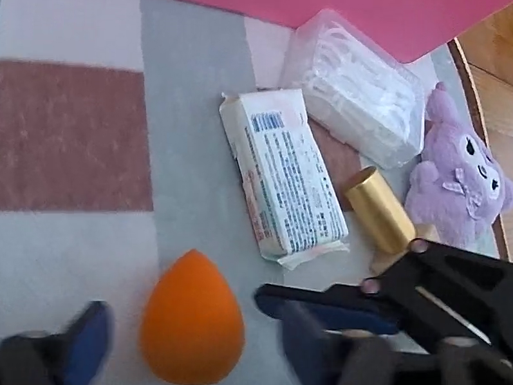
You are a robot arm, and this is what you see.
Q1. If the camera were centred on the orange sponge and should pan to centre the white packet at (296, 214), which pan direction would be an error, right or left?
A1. left

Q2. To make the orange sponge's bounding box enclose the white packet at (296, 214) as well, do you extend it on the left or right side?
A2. right

